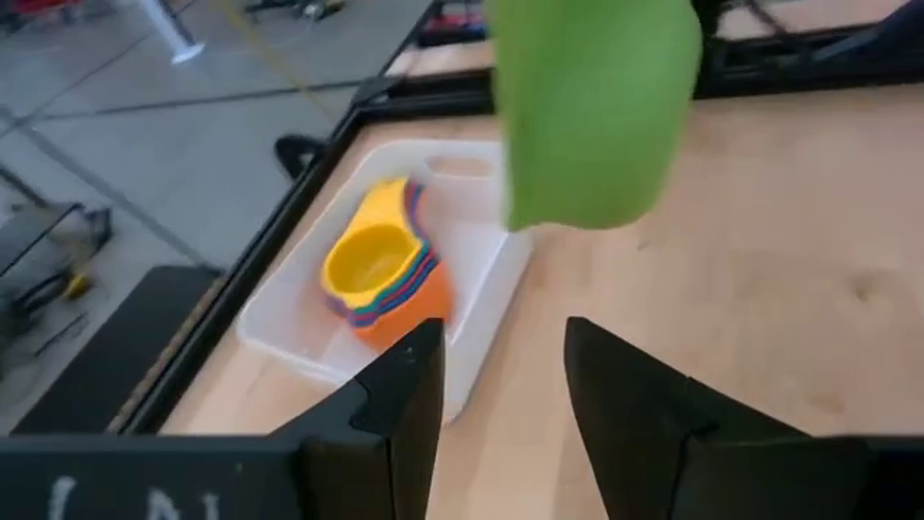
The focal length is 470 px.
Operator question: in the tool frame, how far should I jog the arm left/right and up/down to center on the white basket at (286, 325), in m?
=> 0.132 metres to the left; 0.091 metres down.
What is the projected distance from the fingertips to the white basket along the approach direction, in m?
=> About 0.185 metres.
